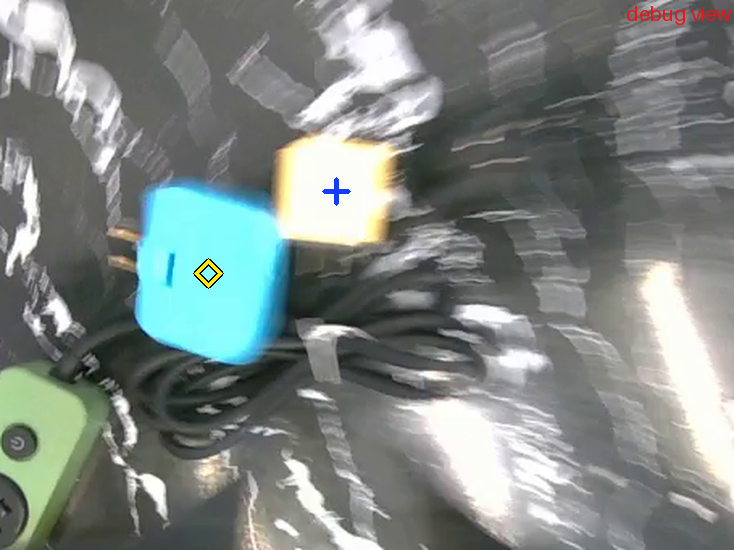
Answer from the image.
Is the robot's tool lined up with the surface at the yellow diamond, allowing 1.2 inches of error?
no
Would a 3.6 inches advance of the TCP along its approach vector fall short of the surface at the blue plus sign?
yes
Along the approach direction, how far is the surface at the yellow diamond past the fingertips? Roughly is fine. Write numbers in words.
four inches
